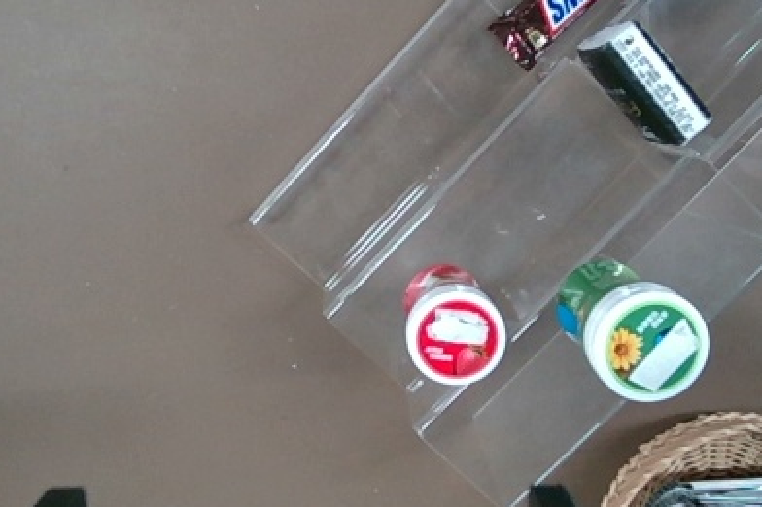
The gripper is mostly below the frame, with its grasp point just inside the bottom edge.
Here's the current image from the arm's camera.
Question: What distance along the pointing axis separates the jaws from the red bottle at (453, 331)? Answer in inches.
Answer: 10.1 in

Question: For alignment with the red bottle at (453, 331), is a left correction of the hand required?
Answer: No

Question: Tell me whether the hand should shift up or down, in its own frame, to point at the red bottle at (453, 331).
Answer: Down

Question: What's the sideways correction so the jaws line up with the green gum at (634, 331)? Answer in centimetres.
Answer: Right by 13.7 cm

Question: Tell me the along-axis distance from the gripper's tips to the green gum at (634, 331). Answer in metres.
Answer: 0.193 m

